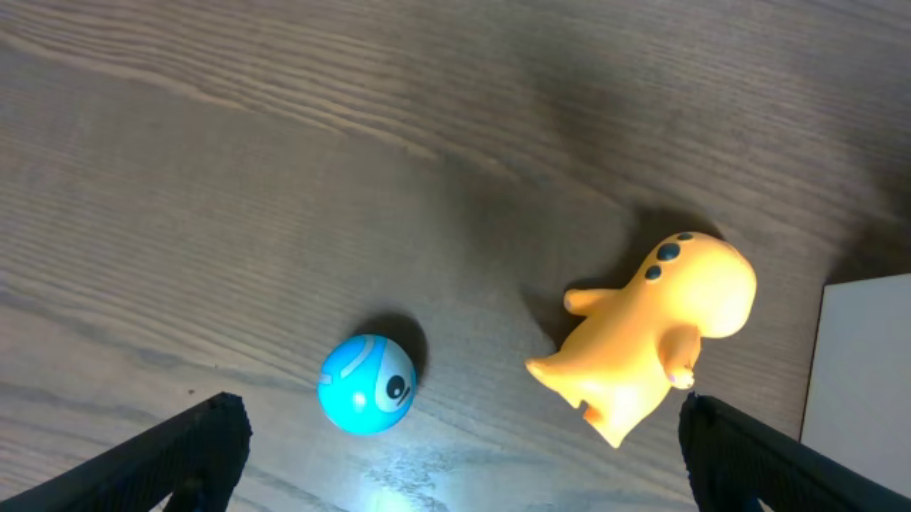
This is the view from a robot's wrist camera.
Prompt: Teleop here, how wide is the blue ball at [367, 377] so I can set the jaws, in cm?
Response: Looks like 5.6 cm.

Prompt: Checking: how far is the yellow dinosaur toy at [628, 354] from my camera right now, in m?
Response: Roughly 0.256 m.

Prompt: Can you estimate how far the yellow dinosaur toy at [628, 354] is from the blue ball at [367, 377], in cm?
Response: They're about 14.6 cm apart.

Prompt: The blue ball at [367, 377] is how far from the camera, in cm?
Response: Somewhere near 26.1 cm.

